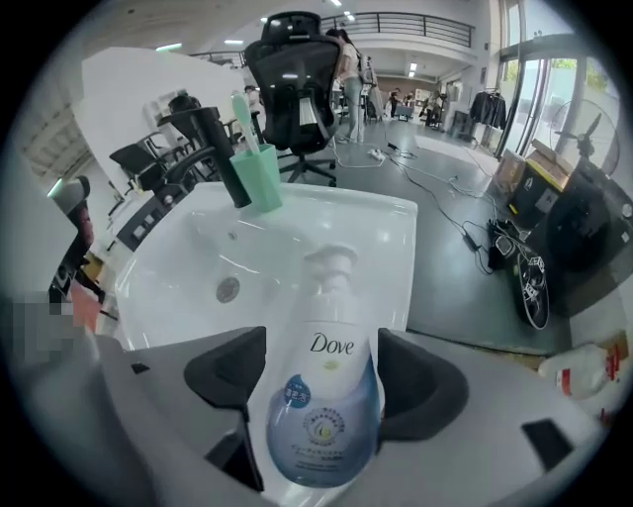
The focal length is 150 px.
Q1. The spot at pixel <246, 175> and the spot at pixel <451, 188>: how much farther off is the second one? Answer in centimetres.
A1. 95.9 cm farther.

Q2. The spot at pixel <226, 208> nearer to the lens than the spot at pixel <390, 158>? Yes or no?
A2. Yes

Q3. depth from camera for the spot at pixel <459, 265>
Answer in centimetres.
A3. Around 70.8 cm.

